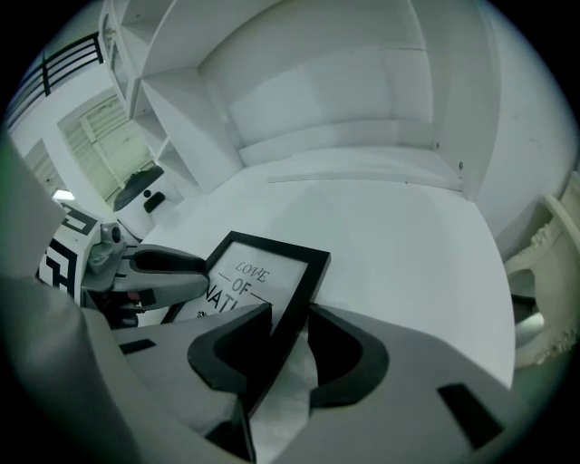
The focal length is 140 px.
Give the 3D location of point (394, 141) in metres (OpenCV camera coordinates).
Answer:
(0.281, -0.254, 0.269)

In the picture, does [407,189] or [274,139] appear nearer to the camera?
[407,189]

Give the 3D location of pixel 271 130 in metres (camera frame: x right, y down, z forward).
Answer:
(-0.069, -0.398, 0.438)

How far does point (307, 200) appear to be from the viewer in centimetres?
23.2

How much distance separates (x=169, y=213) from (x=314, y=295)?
83.7cm

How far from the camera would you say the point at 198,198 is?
19.76 inches

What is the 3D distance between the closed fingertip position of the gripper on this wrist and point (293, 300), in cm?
1.8

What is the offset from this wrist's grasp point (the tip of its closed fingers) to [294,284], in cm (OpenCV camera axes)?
(1.1, -0.7, 2.3)

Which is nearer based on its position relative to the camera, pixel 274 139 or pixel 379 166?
pixel 379 166

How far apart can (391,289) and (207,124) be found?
2.316 ft

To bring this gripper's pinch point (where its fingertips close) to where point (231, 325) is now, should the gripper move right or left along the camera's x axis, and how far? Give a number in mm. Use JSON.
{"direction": "left", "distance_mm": 27}

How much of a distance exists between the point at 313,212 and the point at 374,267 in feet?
0.390

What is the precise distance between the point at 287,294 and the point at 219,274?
9.1 centimetres

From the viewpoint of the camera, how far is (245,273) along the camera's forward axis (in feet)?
0.488

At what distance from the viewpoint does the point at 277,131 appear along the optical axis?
431 mm

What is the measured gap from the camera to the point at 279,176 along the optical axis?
0.315 metres

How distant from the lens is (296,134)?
0.390m

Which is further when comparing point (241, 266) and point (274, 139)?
point (274, 139)

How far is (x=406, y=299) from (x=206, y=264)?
239 millimetres

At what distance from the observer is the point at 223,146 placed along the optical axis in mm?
483

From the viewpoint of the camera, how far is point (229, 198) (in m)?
0.367

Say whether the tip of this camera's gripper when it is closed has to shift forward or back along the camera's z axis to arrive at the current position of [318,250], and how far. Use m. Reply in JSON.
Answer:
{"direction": "forward", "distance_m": 0.032}

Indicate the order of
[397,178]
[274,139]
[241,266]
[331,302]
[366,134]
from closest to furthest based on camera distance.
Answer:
[331,302] < [241,266] < [397,178] < [366,134] < [274,139]

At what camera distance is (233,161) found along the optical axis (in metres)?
0.538

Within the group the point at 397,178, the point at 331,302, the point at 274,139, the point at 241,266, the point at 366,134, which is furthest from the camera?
the point at 274,139

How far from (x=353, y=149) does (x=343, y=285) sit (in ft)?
1.191

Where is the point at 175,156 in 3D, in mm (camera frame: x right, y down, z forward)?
(-567, -399, 503)
